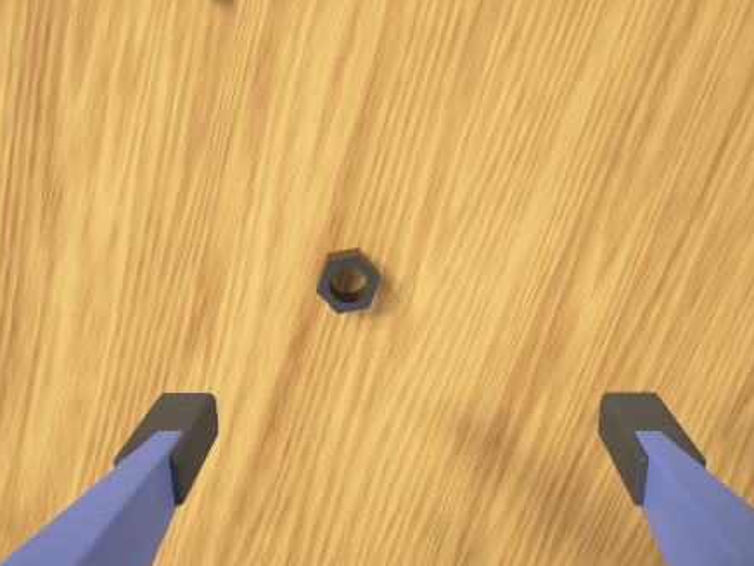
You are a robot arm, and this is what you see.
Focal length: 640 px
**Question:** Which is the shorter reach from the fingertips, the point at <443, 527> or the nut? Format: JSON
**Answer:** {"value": "nut"}

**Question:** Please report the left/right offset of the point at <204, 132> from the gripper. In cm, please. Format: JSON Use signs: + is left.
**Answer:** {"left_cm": 5.5}

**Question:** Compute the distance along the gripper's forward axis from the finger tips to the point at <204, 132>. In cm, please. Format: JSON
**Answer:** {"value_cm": 7.2}

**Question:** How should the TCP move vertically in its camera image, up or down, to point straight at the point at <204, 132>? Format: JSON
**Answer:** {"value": "up"}

